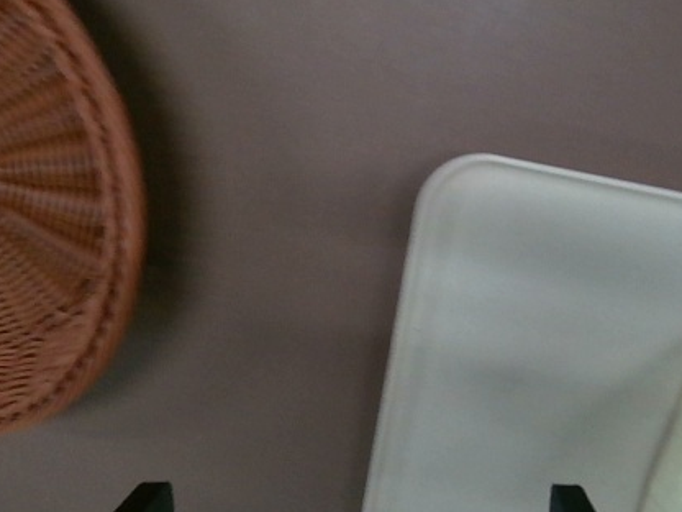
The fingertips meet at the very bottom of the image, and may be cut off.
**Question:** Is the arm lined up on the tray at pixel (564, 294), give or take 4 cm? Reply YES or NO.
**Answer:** NO

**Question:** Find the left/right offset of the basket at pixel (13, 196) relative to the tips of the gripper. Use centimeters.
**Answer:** 21.0 left

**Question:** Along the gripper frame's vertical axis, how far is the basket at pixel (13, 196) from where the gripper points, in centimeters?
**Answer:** 7.1 up

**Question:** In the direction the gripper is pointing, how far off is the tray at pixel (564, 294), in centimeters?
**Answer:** 18.1

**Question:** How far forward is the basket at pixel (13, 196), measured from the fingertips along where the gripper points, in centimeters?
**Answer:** 20.4

